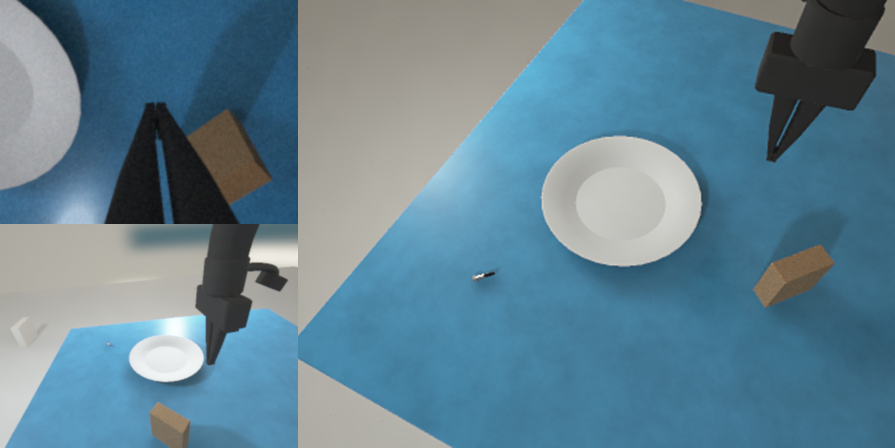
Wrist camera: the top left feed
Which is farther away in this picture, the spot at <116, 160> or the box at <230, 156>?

The spot at <116, 160>.

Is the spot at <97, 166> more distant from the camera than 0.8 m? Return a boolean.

false

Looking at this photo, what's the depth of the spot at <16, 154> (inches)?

About 13.3 in from the camera.

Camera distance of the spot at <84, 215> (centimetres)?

It's about 41.0 cm away.

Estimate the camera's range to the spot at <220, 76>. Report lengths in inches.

I'd estimate 12.1 in.

